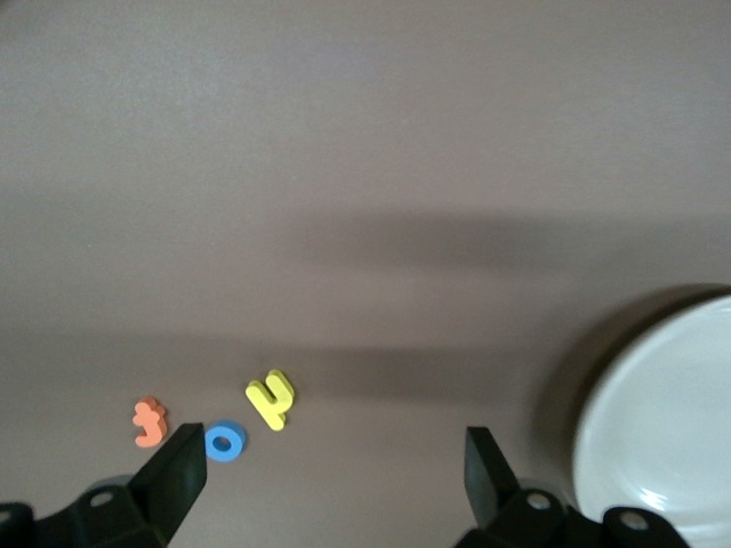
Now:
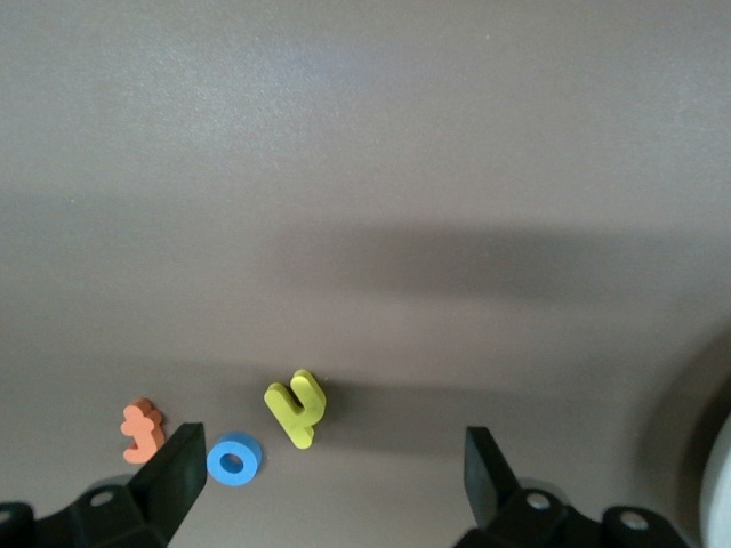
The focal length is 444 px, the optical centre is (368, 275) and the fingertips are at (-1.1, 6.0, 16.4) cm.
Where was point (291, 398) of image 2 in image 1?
[267, 392]
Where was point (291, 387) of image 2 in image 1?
[267, 383]
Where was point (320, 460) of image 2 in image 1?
[291, 439]
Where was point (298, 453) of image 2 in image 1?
[274, 434]
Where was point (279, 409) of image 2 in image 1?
[257, 400]
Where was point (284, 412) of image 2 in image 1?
[262, 402]
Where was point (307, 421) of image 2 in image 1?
[280, 409]
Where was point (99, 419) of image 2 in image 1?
[114, 413]
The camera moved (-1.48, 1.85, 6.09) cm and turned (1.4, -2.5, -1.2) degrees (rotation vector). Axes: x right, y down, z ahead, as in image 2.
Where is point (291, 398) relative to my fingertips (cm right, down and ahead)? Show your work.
Match in image 1: (267, 392)
Lens distortion: small
Corrected for the turn = (267, 392) rotated by (-1.4, 2.5, 1.2) degrees = (284, 401)
Parallax in x = 284 - 291 = -7 px, too small to triangulate
Estimated depth ≈ 20.9 cm
Right of the camera = (x - centre x) × depth / focal length = (291 - 368) × 20.9 / 444 = -3.6 cm
Down from the camera = (y - centre y) × depth / focal length = (398 - 275) × 20.9 / 444 = 5.8 cm
From the fingertips = (right, down, depth) - fingertips = (-3.6, 5.8, 20.9) - (-1.1, 6.0, 16.4) = (-2.5, -0.2, 4.5) cm
Would closing now pinch that exact spot? no
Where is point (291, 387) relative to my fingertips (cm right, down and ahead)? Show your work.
Match in image 1: (267, 383)
Lens distortion: small
Corrected for the turn = (267, 383) rotated by (-1.4, 2.5, 1.2) degrees = (284, 392)
Parallax in x = 284 - 291 = -7 px, too small to triangulate
Estimated depth ≈ 20.2 cm
Right of the camera = (x - centre x) × depth / focal length = (291 - 368) × 20.2 / 444 = -3.5 cm
Down from the camera = (y - centre y) × depth / focal length = (387 - 275) × 20.2 / 444 = 5.1 cm
From the fingertips = (right, down, depth) - fingertips = (-3.5, 5.1, 20.2) - (-1.1, 6.0, 16.4) = (-2.4, -0.9, 3.8) cm
Would closing now pinch that exact spot? no
